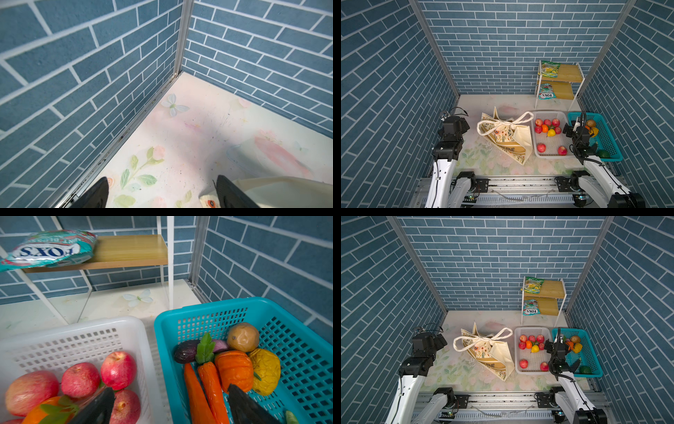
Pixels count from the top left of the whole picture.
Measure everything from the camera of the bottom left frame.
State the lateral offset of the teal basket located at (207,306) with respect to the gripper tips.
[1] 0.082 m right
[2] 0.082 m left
1
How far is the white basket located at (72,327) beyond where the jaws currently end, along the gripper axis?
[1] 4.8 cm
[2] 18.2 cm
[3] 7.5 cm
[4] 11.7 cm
4
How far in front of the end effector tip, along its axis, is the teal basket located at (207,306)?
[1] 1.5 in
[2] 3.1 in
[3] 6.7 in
3
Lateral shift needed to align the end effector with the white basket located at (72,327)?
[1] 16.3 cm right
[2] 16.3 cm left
2
